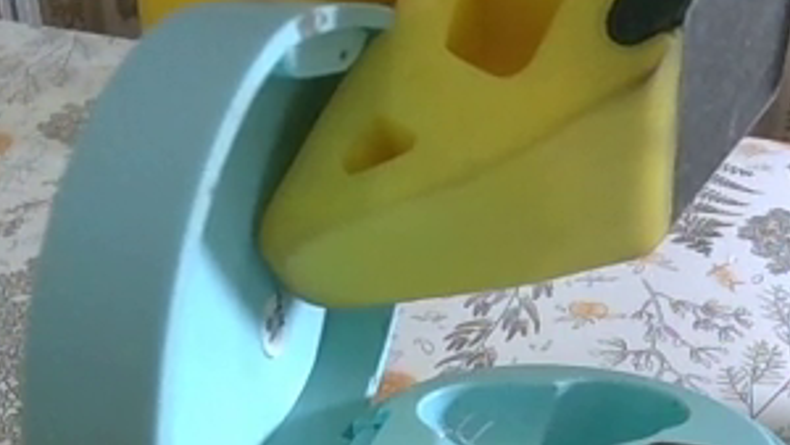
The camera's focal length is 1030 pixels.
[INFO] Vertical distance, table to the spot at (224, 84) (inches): 9.5
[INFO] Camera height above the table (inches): 10.5
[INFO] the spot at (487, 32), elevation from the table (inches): 9.3
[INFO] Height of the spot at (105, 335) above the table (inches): 9.1
